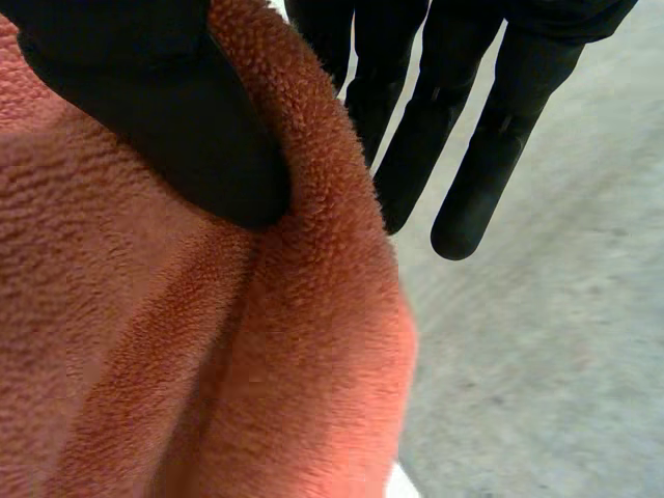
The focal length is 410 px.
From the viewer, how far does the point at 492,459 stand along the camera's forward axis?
1.746 ft

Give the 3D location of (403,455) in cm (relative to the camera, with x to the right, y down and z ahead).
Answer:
(10.9, 30.7, 59.4)

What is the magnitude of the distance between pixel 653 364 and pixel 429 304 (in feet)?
0.877

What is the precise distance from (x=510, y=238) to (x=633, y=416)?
246 mm

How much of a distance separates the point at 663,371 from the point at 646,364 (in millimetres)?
15

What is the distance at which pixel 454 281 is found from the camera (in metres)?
0.589

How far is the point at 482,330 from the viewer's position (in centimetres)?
56.0

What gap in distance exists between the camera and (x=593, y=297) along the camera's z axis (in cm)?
49.4

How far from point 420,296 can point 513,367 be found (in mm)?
156

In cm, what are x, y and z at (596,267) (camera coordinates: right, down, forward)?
(32.8, 2.6, 49.6)

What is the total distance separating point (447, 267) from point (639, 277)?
227 millimetres

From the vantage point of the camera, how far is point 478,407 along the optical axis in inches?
21.63

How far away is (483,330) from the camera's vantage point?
55.9 cm

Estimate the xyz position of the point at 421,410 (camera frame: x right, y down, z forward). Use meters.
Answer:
(0.135, 0.239, 0.590)

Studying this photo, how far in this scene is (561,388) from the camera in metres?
0.501

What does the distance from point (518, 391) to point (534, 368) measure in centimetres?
3.7

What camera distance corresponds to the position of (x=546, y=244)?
52.9 cm

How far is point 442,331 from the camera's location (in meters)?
0.589
